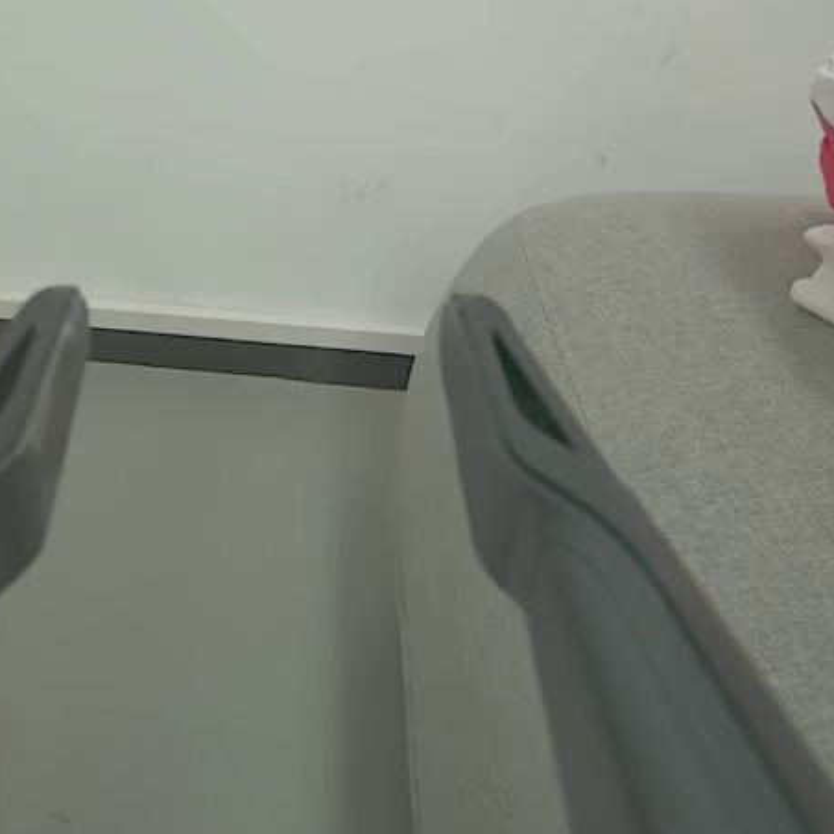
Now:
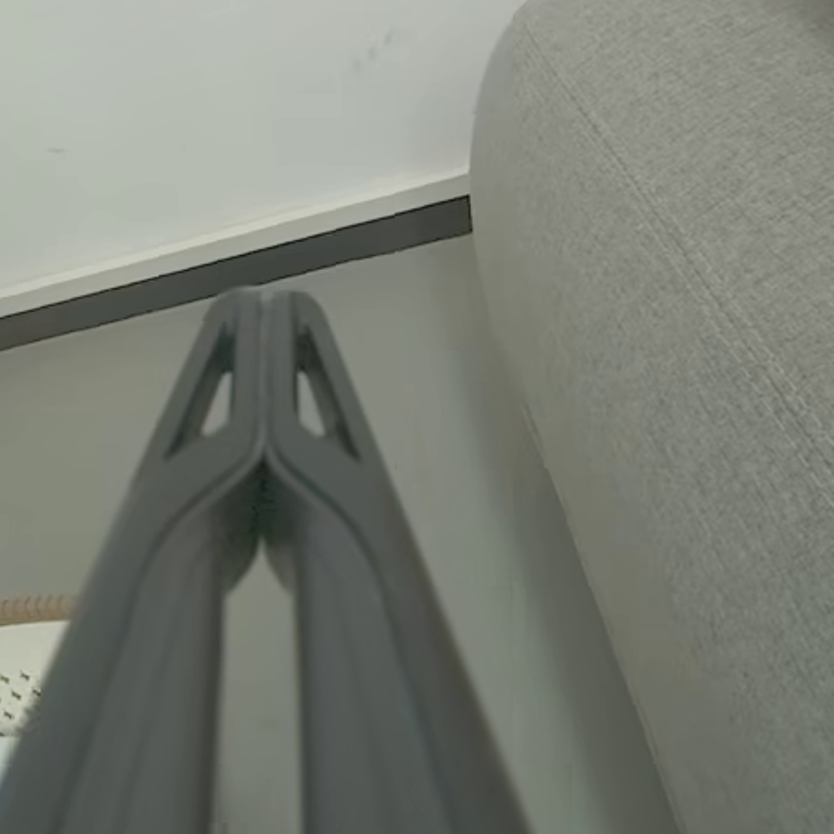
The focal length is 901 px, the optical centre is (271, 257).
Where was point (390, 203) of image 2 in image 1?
[332, 337]
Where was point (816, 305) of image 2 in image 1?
[719, 594]
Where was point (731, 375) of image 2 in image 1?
hidden
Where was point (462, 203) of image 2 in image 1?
[403, 362]
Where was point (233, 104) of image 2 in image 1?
[219, 195]
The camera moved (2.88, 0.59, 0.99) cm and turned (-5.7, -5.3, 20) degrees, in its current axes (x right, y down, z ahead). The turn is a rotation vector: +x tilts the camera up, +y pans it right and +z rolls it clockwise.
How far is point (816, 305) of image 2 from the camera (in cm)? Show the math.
In image 1: (719, 594)
Lens distortion: too large to triangulate
Depth by eye ~ 25.0 cm
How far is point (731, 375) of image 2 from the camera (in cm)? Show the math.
In image 1: hidden, so can't triangulate
Depth by eye ~ 26.1 cm
